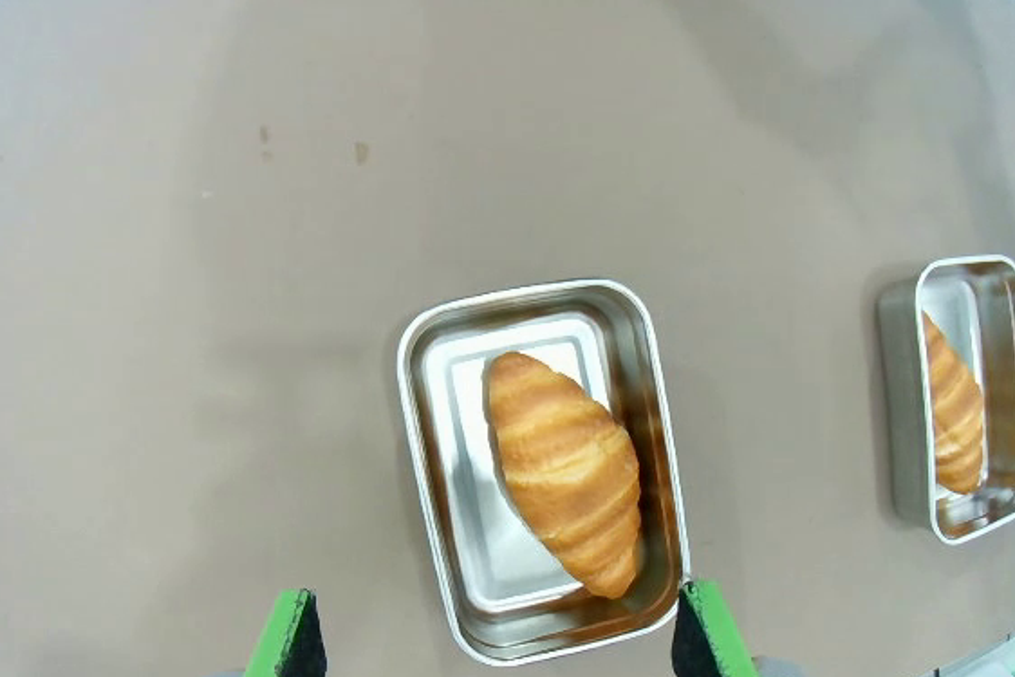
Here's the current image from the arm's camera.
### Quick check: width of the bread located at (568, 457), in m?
0.068 metres

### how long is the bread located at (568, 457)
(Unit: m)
0.127 metres

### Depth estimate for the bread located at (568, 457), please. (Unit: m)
0.320 metres

